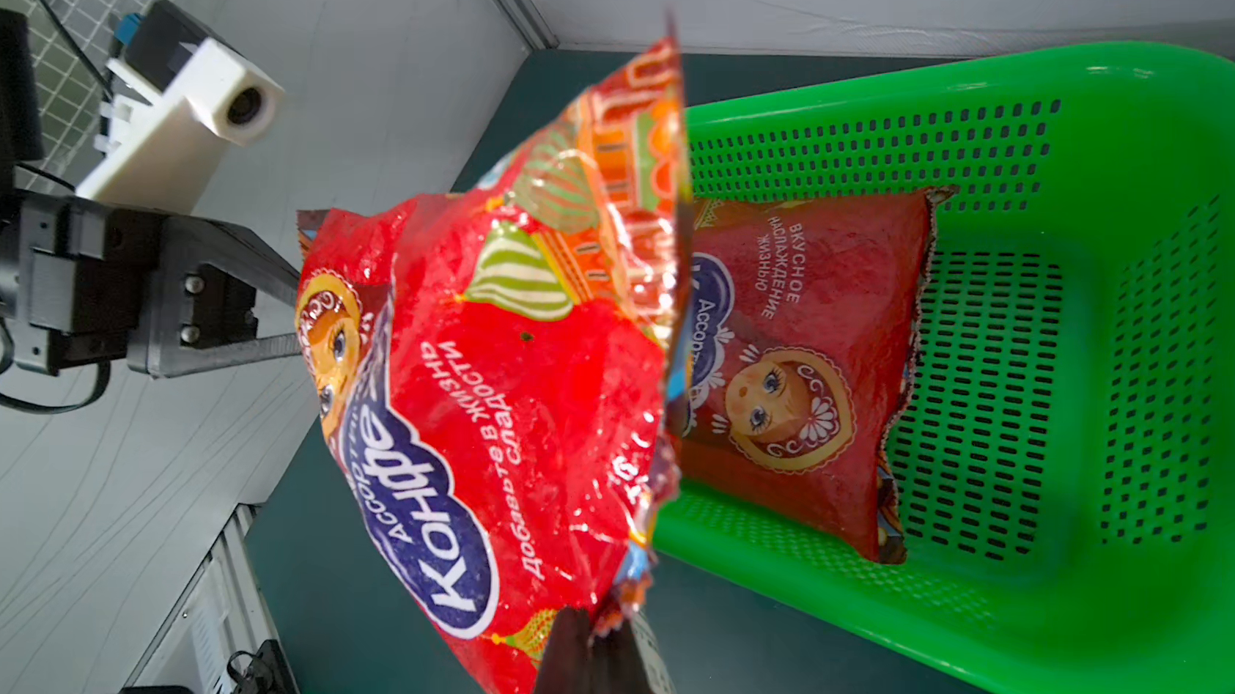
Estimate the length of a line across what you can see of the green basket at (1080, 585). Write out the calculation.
True size ≈ 26.7 cm
Edge pixels: (962, 63), (962, 678)
Size in the image = 678 - 63 = 615 px
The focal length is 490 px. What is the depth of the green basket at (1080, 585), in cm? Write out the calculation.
Depth = focal length · true size / size in the image = 490 · 26.7 / 615 = 21.3 cm
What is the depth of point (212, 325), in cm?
22.1
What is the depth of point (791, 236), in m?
0.31
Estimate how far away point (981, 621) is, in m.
0.20
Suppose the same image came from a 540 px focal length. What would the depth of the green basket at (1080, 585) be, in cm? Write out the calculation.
Depth = focal length · true size / size in the image = 540 · 26.7 / 615 = 23.4 cm
